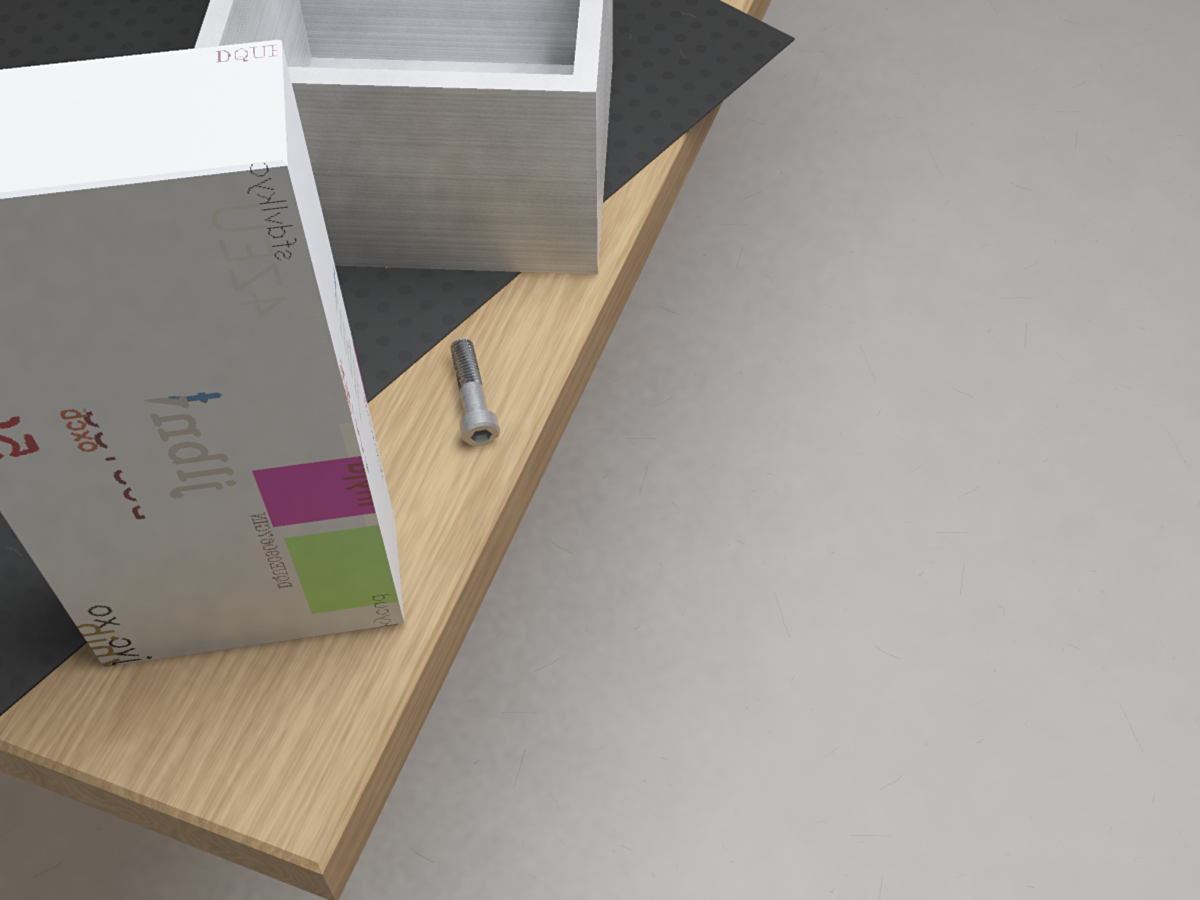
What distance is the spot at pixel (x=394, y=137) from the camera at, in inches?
About 17.5 inches.
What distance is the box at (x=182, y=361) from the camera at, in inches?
About 11.9 inches.
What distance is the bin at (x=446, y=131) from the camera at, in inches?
About 17.3 inches.
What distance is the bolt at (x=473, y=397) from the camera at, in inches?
About 17.7 inches.
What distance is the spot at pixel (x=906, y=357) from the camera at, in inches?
About 49.7 inches.
